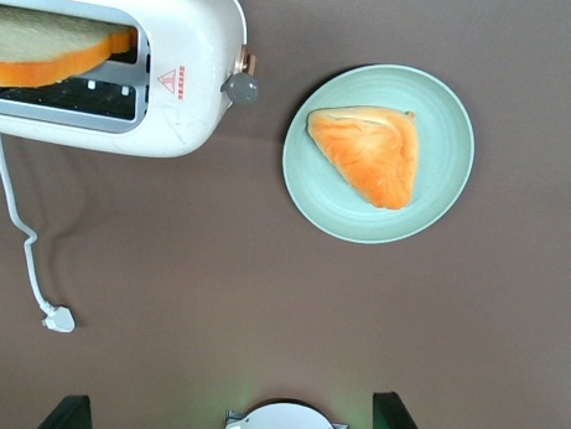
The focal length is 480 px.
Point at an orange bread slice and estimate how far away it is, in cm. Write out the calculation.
Pixel: (369, 143)
Edges: (327, 158), (418, 158)
Apparent size = 418 - 327 = 91 px
True size ≈ 9.5 cm
Distance from the camera = focal length × true size / apparent size = 480 × 9.5 / 91 = 50.1 cm
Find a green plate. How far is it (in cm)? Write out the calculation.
Pixel: (320, 192)
Edges: (284, 153), (473, 153)
Apparent size = 473 - 284 = 189 px
True size ≈ 19.9 cm
Distance from the camera = focal length × true size / apparent size = 480 × 19.9 / 189 = 50.5 cm
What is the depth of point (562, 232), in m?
0.556
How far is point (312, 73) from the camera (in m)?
0.492
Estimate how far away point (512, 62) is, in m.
0.474
